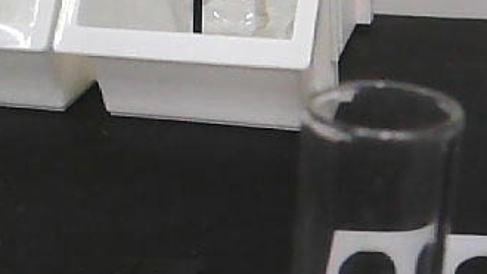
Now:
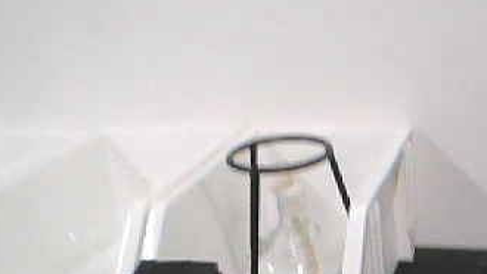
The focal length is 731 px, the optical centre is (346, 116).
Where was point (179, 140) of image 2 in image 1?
out of view
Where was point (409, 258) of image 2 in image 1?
[367, 20]
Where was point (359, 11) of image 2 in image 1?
out of view
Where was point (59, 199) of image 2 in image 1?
out of view
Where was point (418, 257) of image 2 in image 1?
[377, 21]
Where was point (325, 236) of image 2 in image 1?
out of view
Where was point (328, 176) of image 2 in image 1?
out of view
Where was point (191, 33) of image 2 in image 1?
out of view
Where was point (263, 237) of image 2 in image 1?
out of view
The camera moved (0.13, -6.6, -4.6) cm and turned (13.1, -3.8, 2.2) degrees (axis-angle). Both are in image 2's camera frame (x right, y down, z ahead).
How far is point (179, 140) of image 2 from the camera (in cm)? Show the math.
Match in image 1: out of view, so can't triangulate
Depth ≈ 70.3 cm
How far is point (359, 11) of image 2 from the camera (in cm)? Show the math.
Match in image 1: out of view, so can't triangulate
Depth ≈ 63.6 cm
